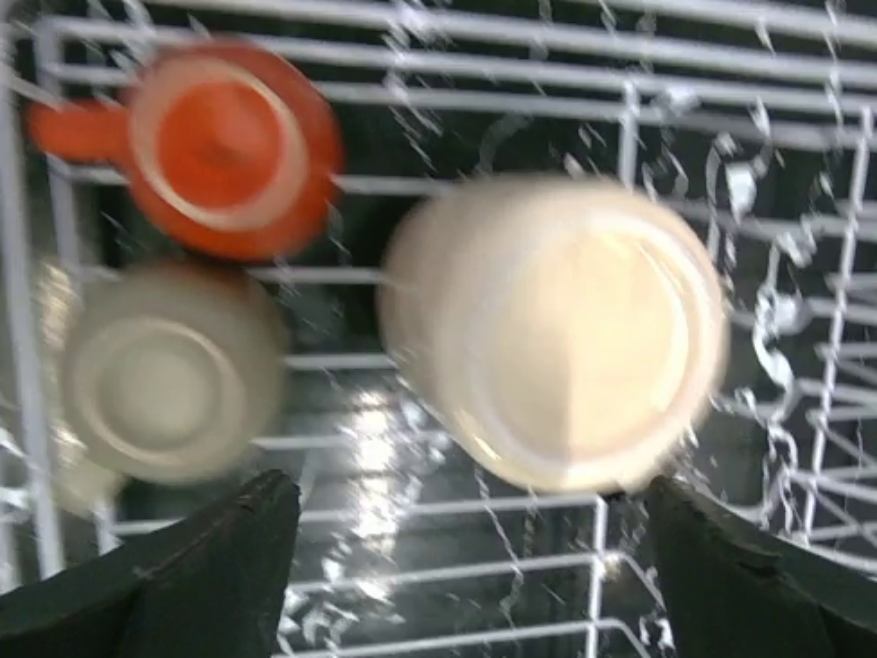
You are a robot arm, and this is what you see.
Would lining up on the orange cup located at (223,141) mean heading right? Reply YES or NO.
NO.
What's the forward offset of the orange cup located at (223,141) from the fingertips along the tool axis in m? Answer in a sentence.
Only counting the approach direction, the orange cup located at (223,141) is forward of the fingertip plane by 0.08 meters.
